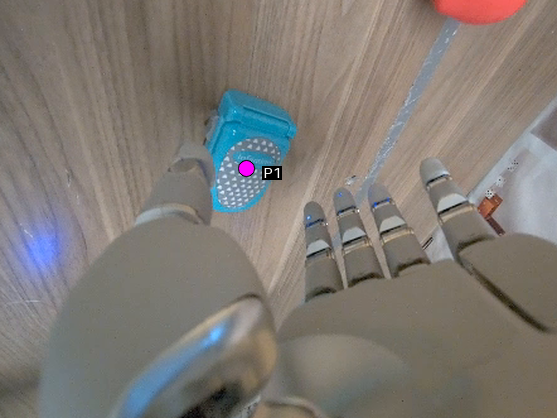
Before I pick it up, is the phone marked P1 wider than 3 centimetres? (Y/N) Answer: Y
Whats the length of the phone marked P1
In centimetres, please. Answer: 8.0 centimetres
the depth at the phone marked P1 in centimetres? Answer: 18.8 centimetres
